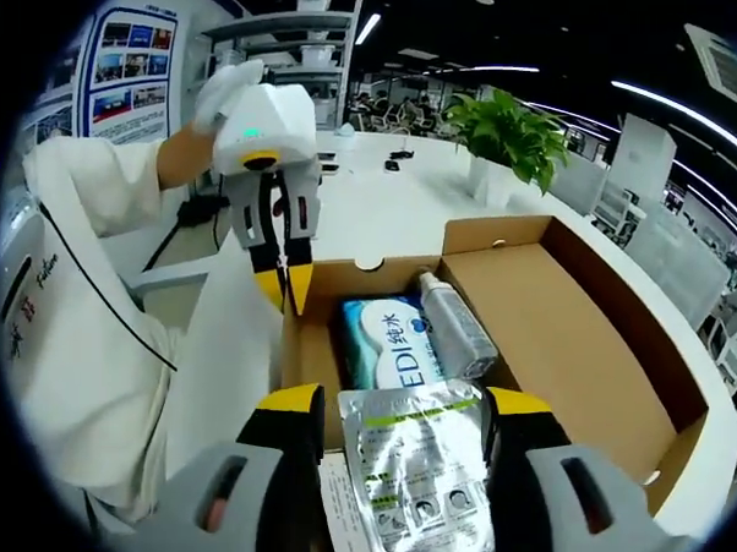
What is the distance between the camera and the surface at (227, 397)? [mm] approx. 210 millimetres
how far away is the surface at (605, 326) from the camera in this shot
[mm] approx. 169 millimetres
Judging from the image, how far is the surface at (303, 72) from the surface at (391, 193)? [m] approx. 1.985 metres
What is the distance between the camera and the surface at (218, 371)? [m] approx. 0.230 metres
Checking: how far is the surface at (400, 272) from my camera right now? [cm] approx. 25.7 centimetres
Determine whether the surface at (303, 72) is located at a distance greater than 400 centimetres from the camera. no
